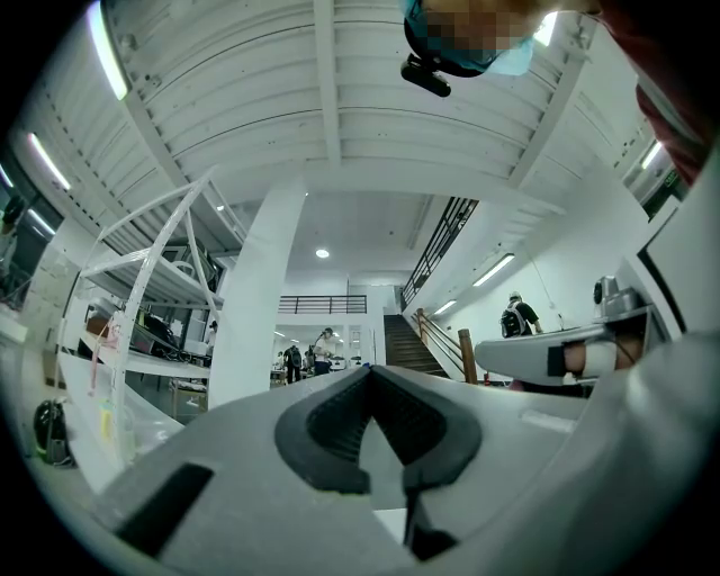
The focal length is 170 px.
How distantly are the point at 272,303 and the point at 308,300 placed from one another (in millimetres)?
5588

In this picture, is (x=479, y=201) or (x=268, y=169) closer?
(x=268, y=169)

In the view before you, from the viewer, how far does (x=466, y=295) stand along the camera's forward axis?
4367mm

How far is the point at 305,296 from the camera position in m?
6.347

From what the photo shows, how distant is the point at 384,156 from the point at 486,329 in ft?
13.732

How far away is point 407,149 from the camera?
1.332 metres

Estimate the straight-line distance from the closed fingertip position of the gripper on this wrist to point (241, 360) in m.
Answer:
0.868

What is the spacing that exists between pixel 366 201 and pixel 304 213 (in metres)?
2.006

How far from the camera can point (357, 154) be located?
1.394 m

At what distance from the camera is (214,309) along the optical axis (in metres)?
0.721

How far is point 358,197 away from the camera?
4.694 meters

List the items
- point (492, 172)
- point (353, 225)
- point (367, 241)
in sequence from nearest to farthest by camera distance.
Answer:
point (492, 172), point (353, 225), point (367, 241)

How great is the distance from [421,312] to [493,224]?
325.3cm

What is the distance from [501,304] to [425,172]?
3.378 m

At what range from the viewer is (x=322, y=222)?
5444mm

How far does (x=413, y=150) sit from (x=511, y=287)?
3.372m

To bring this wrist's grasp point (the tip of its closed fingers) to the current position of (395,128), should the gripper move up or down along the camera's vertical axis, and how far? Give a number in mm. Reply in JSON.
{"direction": "up", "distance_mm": 1430}

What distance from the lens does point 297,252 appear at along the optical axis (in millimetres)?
6496

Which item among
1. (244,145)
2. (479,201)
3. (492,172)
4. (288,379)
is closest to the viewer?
(244,145)

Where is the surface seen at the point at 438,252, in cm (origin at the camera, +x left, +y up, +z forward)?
(-188.2, 82.8, 403.9)

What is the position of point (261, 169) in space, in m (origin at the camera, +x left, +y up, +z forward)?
(1.058, 1.211, 1.411)

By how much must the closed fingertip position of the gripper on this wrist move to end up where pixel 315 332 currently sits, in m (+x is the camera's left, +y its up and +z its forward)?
(1.794, -1.712, 6.002)

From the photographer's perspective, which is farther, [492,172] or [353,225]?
[353,225]

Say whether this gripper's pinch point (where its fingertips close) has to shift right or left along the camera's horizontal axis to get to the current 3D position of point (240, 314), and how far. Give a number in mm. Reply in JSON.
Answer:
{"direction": "left", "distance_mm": 629}

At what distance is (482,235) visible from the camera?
2.260 metres

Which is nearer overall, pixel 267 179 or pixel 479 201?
pixel 267 179

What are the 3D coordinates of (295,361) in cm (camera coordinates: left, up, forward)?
(188.3, -211.9, 429.8)
